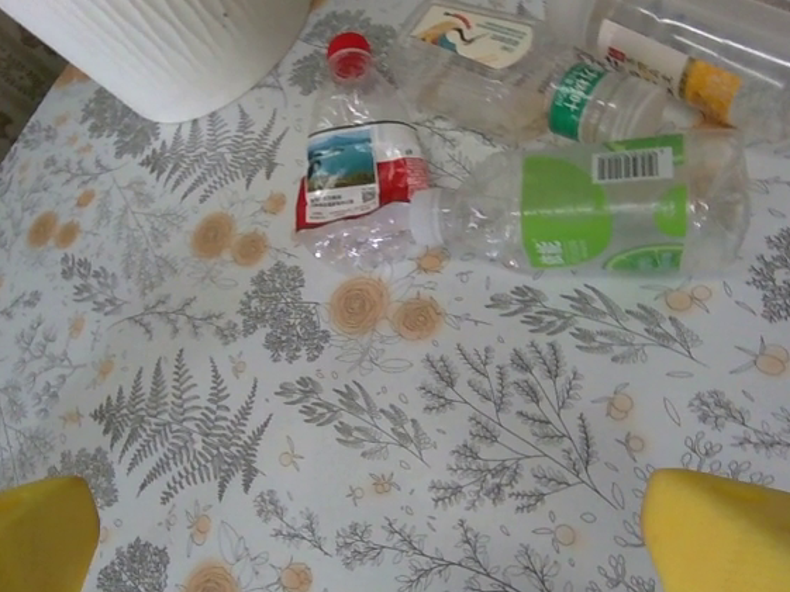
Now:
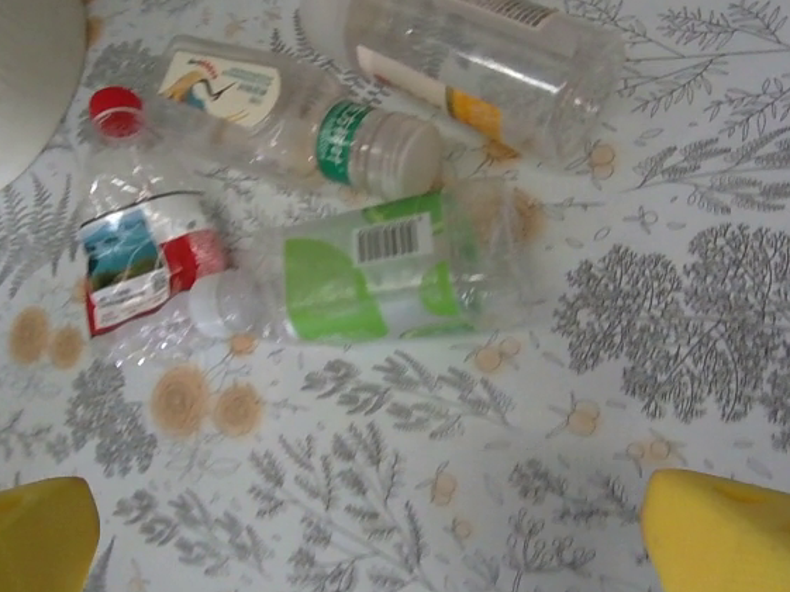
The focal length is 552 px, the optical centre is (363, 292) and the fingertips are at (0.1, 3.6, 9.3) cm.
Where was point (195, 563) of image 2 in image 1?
[352, 445]
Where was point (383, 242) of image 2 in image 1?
[624, 166]
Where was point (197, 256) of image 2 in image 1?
[409, 178]
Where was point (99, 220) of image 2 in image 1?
[329, 132]
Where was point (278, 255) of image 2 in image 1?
[513, 171]
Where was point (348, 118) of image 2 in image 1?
[590, 73]
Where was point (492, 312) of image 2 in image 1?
[696, 256]
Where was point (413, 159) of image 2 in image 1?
[645, 117]
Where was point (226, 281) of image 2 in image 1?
[445, 196]
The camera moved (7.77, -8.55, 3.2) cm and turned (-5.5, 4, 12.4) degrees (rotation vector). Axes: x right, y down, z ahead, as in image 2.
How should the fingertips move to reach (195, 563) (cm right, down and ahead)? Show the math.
Match in image 1: (352, 445)
Lens distortion: small
Without the rotation = (352, 445) rotated by (5.5, -4, -12.4) degrees = (341, 393)
Disparity in y = 393 - 563 = -170 px
Pixels from centre = 393 - 292 = 101 px
Depth = (focal length * move down - pixels from centre * move ahead) / disparity = (552 * (-8.55) - 101 * 3.2) / (-170) = (-4719.6 - 323.2) / (-170) = -5042.8 / (-170) = 29.7 cm
Right of the camera ~ -9.1 cm
Down from the camera ~ 14.7 cm
Offset = (right, down, depth) - fingertips = (-9.1, 14.7, 29.7) - (0.1, 3.6, 9.3) = (-9.2, 11.1, 20.4) cm
Is that point where the fingertips would close? no
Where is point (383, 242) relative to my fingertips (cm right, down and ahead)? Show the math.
Match in image 1: (624, 166)
Lens distortion: small
Without the rotation = (624, 166) rotated by (5.5, -4, -12.4) degrees = (547, 64)
Disparity in y = 64 - 242 = -178 px
Pixels from centre = 64 - 292 = -228 px
Depth = (focal length * move down - pixels from centre * move ahead) / disparity = (552 * (-8.55) - (-228) * 3.2) / (-178) = (-4719.6 - (-729.6)) / (-178) = -3990 / (-178) = 22.4 cm
Right of the camera = (x - centre x) * depth / focal length = (383 - 363) * 22.4 / 552 = 0.8 cm
Down from the camera = (y - centre y) * depth / focal length = (242 - 292) * 22.4 / 552 = -2.0 cm
Offset = (right, down, depth) - fingertips = (0.8, -2.0, 22.4) - (0.1, 3.6, 9.3) = (0.7, -5.6, 13.1) cm
Is that point where the fingertips would close? no
